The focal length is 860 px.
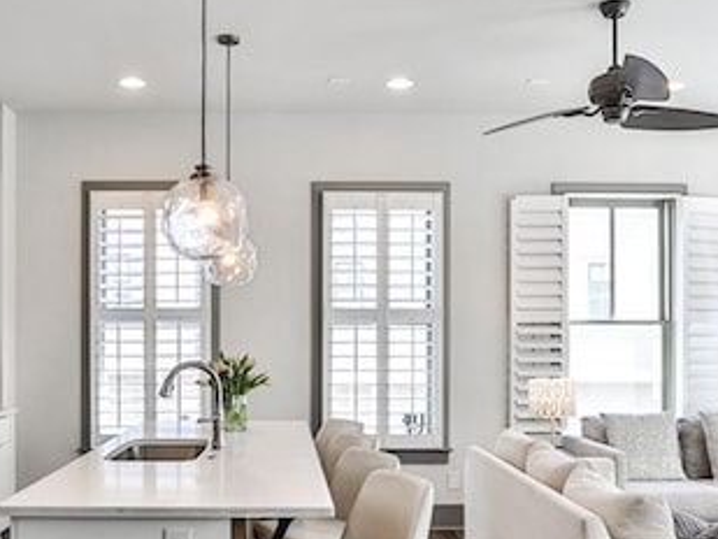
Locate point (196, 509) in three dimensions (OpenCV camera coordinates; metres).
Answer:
(-0.45, 0.67, 2.33)

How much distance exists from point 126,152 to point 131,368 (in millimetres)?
1545

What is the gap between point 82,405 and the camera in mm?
5964

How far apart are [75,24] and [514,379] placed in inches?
147

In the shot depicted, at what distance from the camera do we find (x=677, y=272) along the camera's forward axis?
6.46 m

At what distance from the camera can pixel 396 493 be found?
2732 millimetres

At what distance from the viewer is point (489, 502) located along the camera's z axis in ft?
14.5

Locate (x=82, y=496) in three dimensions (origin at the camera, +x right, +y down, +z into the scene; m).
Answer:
(-0.81, 0.67, 2.44)

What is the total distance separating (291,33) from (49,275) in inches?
104

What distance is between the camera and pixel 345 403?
6.12 metres

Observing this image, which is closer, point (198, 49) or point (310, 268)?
point (198, 49)

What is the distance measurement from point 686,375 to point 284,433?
11.1 feet

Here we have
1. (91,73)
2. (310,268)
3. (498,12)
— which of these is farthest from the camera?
(310,268)

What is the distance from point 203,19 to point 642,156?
369 centimetres

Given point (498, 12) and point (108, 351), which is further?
point (108, 351)

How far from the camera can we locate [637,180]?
650 cm

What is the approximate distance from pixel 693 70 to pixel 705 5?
3.62ft

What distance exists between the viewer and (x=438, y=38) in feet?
15.7

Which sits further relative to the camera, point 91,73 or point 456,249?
point 456,249

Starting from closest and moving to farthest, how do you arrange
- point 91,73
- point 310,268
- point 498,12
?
point 498,12
point 91,73
point 310,268

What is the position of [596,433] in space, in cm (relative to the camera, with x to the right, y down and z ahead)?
(153, 108, 569)

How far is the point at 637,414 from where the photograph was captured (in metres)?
5.75

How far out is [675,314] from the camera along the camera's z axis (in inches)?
254
